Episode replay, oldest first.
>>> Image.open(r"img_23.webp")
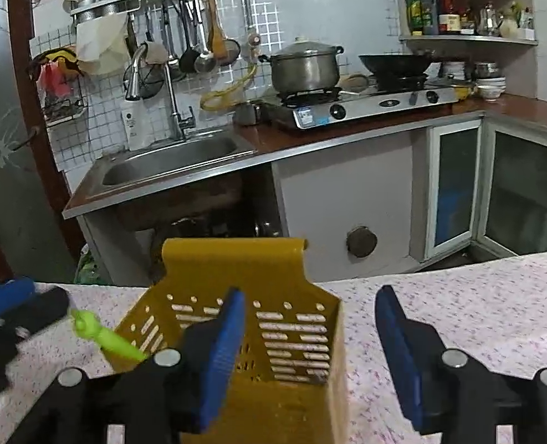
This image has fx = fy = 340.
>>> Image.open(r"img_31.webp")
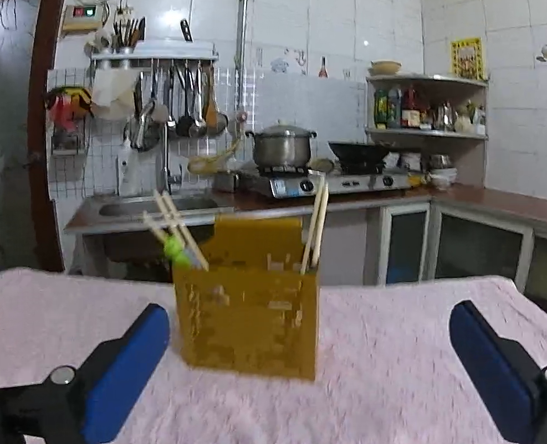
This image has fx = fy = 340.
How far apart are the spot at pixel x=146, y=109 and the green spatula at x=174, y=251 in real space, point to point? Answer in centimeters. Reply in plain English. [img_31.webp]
My estimate is 105.2 centimetres.
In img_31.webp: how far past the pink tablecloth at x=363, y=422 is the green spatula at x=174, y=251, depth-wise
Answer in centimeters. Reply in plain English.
Around 5.9 centimetres deeper.
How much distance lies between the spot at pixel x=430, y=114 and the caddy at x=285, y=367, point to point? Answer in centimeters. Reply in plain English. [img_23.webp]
About 113.0 centimetres, straight-line.
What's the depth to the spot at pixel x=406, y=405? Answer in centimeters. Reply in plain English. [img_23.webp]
Roughly 7.3 centimetres from the viewpoint.
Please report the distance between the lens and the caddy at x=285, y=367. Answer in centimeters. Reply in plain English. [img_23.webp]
That's 25.9 centimetres.
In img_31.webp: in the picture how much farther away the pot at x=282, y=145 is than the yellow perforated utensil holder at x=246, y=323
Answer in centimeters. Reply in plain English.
99.6 centimetres.
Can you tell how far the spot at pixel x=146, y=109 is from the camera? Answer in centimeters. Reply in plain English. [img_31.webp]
Close to 119.7 centimetres.
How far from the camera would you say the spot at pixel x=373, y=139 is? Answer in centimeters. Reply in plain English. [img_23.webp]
I'd say 109.4 centimetres.
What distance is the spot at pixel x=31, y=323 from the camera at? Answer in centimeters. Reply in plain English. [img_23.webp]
Roughly 13.2 centimetres from the viewpoint.
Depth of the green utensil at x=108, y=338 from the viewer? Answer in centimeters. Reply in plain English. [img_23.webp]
I'd say 18.9 centimetres.
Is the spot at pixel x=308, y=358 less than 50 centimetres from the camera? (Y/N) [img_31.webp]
Y
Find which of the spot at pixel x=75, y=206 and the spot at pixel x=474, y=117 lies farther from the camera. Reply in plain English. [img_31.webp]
That would be the spot at pixel x=474, y=117.
